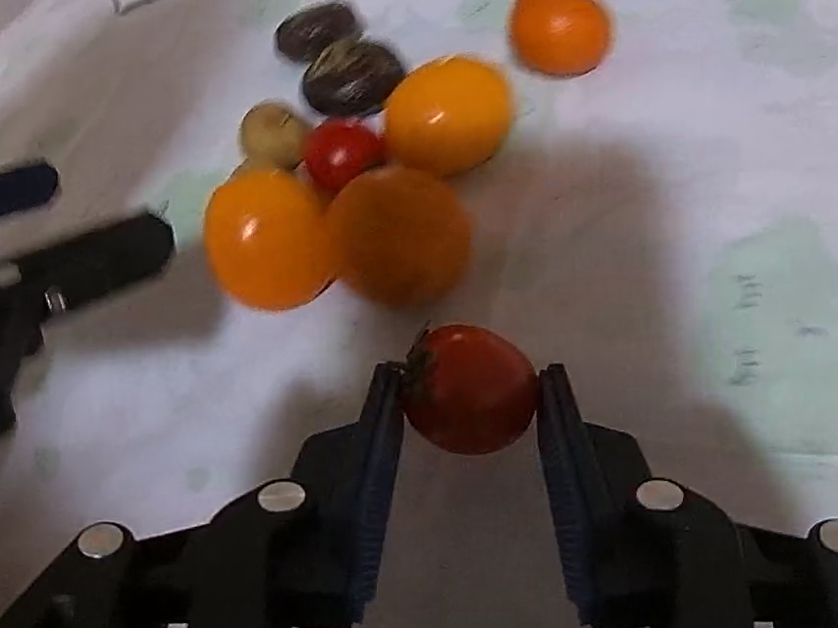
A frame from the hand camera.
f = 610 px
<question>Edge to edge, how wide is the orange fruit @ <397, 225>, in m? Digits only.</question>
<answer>0.036</answer>
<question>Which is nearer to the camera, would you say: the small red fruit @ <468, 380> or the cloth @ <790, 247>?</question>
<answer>small red fruit</answer>
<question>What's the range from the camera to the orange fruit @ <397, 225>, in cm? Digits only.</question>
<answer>14.9</answer>
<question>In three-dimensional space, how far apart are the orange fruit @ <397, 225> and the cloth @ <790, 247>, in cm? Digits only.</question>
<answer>10.9</answer>
